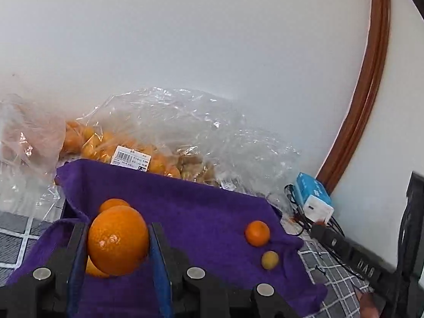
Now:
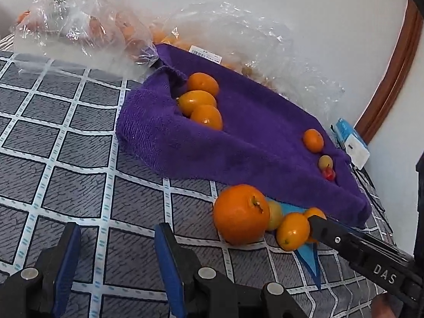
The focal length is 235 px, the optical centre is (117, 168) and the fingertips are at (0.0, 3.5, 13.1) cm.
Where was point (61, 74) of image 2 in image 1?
out of view
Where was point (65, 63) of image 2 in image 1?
out of view
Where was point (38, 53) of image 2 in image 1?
out of view
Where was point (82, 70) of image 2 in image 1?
out of view
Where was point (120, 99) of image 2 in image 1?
[20, 254]
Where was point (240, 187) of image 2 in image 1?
out of view
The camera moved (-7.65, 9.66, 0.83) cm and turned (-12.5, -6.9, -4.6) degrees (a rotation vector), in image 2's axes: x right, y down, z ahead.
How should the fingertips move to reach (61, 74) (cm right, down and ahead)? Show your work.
Match in image 1: out of view, so can't triangulate
Estimated depth ≈ 22.6 cm
Right of the camera ≈ -5.8 cm
Down from the camera ≈ -9.9 cm
From the fingertips = (right, down, depth) − fingertips = (-5.8, -9.9, 22.6) − (0.0, 3.5, 13.1) = (-5.8, -13.4, 9.5) cm
Would closing now pinch that exact spot? no
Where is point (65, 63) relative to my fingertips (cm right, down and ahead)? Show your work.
Match in image 1: out of view, so can't triangulate
Estimated depth ≈ 23.9 cm
Right of the camera ≈ -5.8 cm
Down from the camera ≈ -11.8 cm
From the fingertips = (right, down, depth) − fingertips = (-5.8, -11.8, 23.9) − (0.0, 3.5, 13.1) = (-5.8, -15.3, 10.8) cm
Would closing now pinch that exact spot? no
